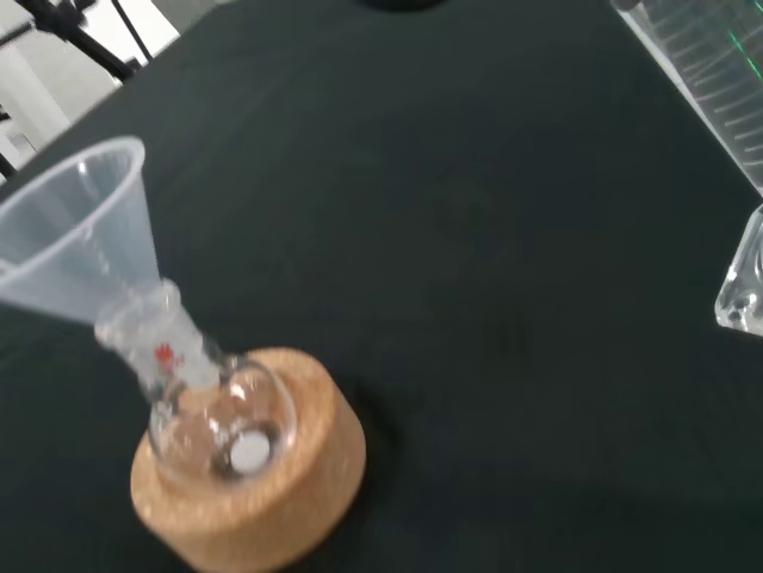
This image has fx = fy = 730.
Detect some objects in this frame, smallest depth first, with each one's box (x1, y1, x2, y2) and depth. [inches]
translucent plastic funnel: [0, 137, 160, 324]; 7.5 in
round cork ring: [131, 349, 366, 573]; 9.2 in
clear graduated cylinder: [95, 281, 296, 487]; 9.4 in

